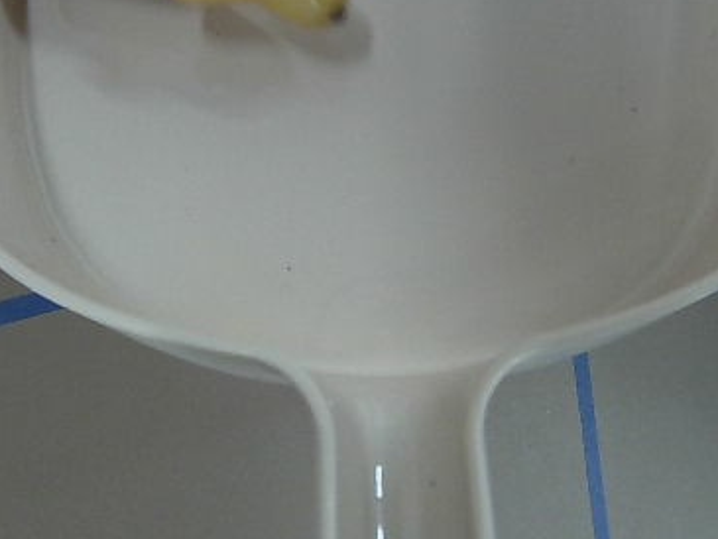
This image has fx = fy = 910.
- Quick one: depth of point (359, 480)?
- ~5.7 in
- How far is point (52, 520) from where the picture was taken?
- ~15.3 in
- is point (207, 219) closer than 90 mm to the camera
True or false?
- False
